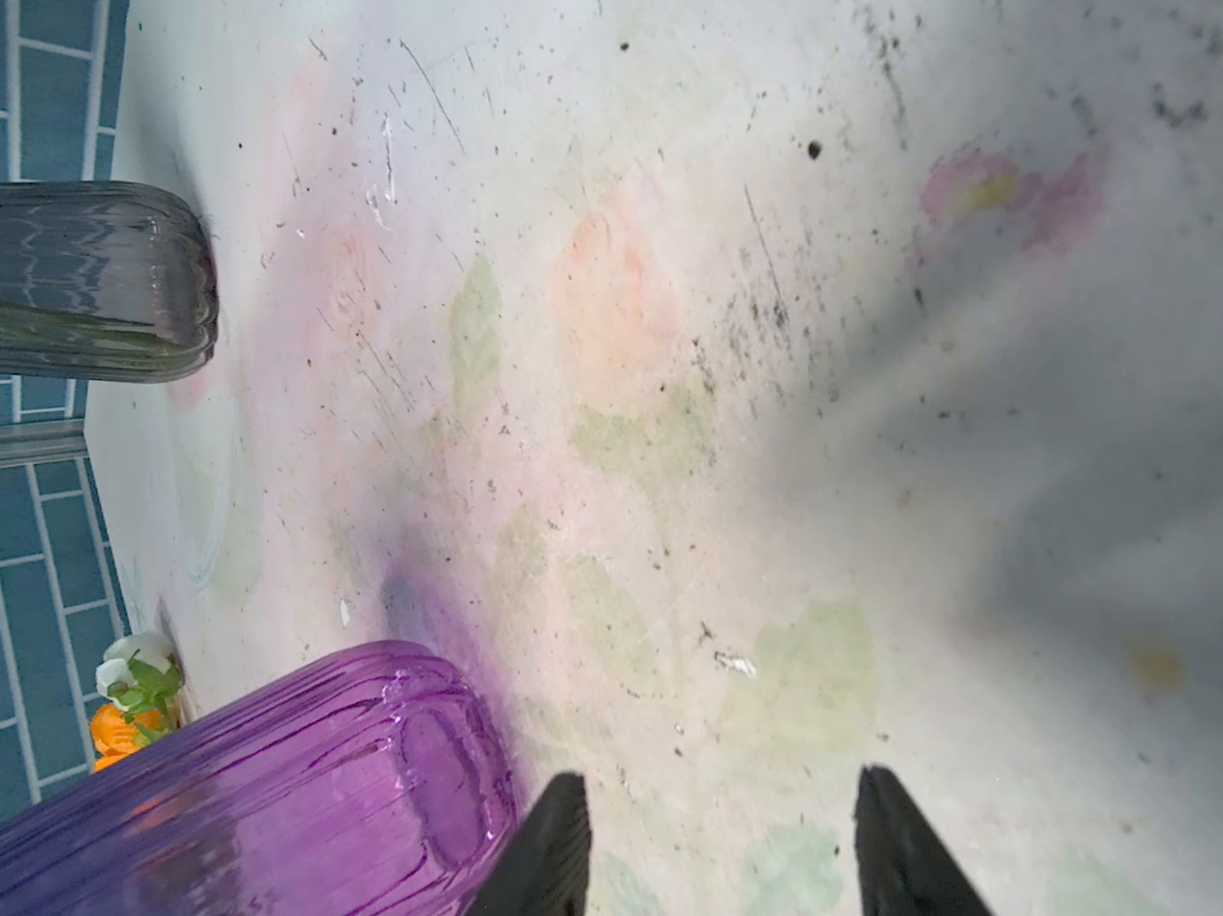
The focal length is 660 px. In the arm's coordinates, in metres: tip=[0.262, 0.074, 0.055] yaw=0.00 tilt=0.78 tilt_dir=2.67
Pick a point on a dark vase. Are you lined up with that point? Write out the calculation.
Dark vase: at (8, 279)
Where the gripper would land if it went straight down: (863, 672)
Error right in the picture: about -0.423 m
Error up in the picture: about 0.082 m
Picture right, in the arm's axes = (cos(yaw), sin(yaw)) = (cos(0.00), sin(0.00)) = (1.000, 0.000)
Picture up, in the arm's axes = (-sin(yaw), cos(yaw)) = (0.000, 1.000)
Move = error right * picture right + error up * picture up = -0.423 * (1.000, 0.000) + 0.082 * (0.000, 1.000) = (-0.423, 0.082) m
Target = tip + move = (0.262, 0.074) + (-0.423, 0.082) = (-0.161, 0.156) m
Length of the move = sqrt((-0.423)^2 + 0.082^2) = 0.431 m
Lined up (within 0.02 m)? 0.431 >= 0.02, so no
